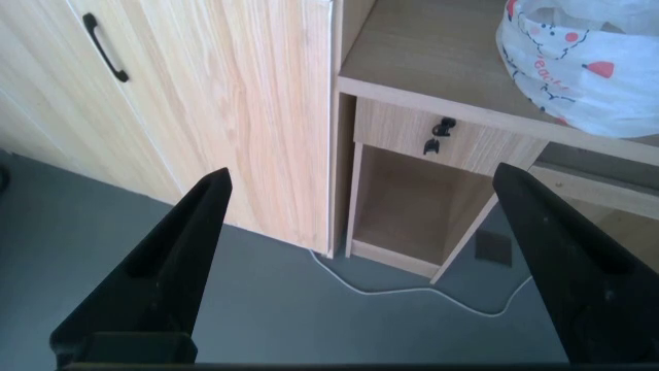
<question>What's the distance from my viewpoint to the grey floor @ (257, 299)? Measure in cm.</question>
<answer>102.0 centimeters</answer>
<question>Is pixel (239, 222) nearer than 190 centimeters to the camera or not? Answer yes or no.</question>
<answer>Yes</answer>
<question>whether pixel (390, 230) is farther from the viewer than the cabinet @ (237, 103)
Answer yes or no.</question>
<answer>Yes</answer>
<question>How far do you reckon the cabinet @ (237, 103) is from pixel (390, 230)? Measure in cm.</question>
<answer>59.7 centimeters</answer>
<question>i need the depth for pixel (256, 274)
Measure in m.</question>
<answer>1.060 meters</answer>
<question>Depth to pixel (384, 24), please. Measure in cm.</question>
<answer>58.8 centimeters</answer>
